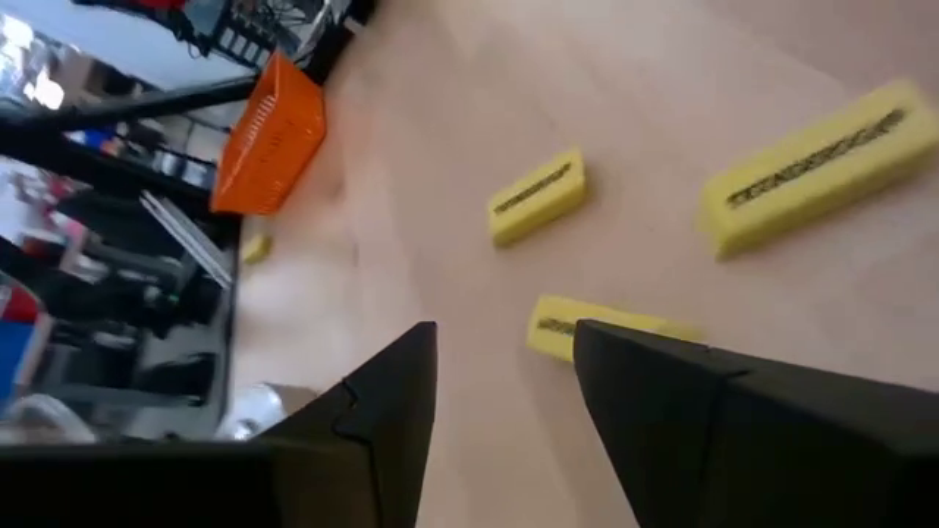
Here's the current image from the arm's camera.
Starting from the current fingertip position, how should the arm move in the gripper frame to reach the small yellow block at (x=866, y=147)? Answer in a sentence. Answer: For the tool tip to get to the small yellow block at (x=866, y=147), move it 8.9 centimeters to the right, 4.1 centimeters up and 2.4 centimeters forward.
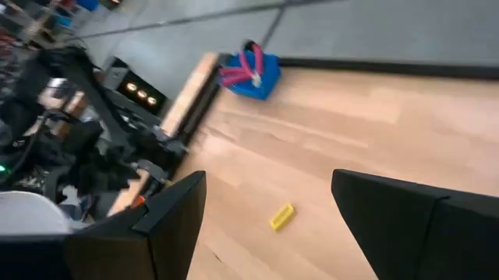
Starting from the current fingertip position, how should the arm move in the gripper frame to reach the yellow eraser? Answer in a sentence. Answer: For the tool tip to get to the yellow eraser, move it 4.8 centimeters to the right, 26.0 centimeters down and 29.9 centimeters forward.
